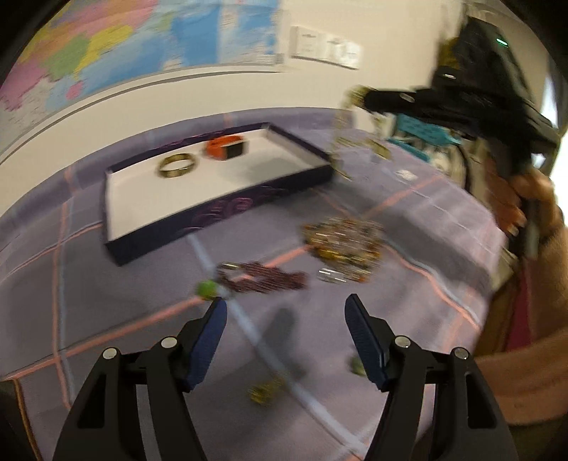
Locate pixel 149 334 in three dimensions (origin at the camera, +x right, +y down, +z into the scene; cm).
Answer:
(-10.0, 6.6, 12.7)

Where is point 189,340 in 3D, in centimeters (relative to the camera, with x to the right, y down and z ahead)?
(-3.8, 3.8, 7.5)

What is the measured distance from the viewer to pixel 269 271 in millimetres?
180

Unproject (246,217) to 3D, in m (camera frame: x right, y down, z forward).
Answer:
(-0.041, -0.028, 0.225)

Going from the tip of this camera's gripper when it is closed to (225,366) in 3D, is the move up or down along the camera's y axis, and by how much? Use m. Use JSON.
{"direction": "down", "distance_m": 0.045}

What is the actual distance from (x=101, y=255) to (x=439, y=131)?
103.5cm

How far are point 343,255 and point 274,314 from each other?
8.2 cm

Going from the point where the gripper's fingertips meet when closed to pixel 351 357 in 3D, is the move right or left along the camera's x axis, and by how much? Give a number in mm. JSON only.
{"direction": "right", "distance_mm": 47}

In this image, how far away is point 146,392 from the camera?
3.82 inches

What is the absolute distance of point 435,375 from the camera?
0.056 metres

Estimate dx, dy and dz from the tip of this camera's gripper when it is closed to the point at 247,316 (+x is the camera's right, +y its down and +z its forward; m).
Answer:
(-0.027, 0.017, 0.021)

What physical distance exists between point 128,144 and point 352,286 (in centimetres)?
41.7

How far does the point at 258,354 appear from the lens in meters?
0.132

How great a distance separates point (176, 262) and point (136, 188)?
0.162 meters

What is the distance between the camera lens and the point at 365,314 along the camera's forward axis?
0.092 m

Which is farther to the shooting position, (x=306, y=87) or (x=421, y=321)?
(x=306, y=87)

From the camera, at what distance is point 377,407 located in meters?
0.106

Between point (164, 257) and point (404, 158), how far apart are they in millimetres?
505

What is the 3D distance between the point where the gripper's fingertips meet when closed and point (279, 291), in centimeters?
3.8

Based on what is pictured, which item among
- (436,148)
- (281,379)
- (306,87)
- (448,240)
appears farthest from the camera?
(436,148)

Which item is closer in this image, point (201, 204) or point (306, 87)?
point (201, 204)

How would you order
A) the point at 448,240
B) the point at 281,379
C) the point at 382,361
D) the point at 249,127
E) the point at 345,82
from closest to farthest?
1. the point at 382,361
2. the point at 281,379
3. the point at 448,240
4. the point at 249,127
5. the point at 345,82

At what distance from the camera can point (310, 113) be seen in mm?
491

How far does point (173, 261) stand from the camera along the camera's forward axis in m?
0.177

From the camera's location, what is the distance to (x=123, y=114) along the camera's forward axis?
0.255m

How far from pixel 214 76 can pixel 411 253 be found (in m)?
0.452
